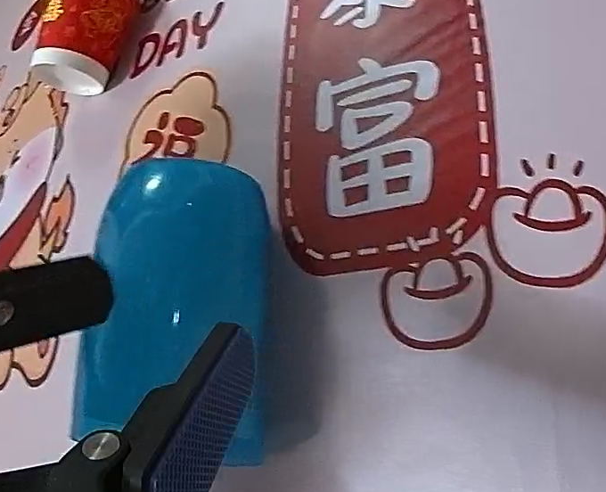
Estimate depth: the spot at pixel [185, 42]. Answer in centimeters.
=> The spot at pixel [185, 42] sits about 30.4 centimeters away.
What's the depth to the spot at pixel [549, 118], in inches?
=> Looks like 7.0 inches.
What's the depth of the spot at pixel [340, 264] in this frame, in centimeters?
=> Somewhere near 20.6 centimeters.
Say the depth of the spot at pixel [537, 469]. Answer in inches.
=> About 5.9 inches.
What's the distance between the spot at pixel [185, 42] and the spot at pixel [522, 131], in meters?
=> About 0.209 meters, straight-line.
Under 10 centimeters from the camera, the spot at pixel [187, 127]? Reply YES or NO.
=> NO.
